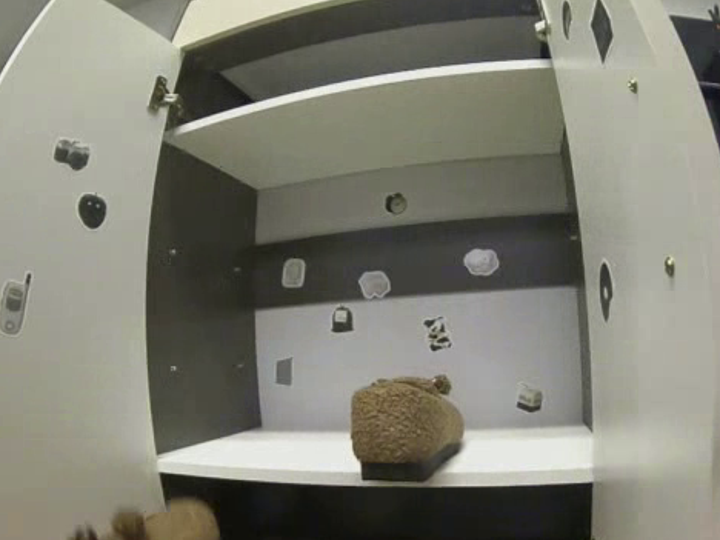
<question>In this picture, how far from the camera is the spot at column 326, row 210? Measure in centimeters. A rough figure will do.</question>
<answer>80 cm</answer>
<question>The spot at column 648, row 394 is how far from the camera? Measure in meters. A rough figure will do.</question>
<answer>0.19 m</answer>
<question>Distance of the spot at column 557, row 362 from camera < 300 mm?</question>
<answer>No</answer>
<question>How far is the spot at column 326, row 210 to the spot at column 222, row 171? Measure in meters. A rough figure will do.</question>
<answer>0.19 m</answer>
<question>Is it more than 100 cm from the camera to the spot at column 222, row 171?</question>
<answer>No</answer>
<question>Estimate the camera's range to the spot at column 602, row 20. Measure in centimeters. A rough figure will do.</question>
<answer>21 cm</answer>
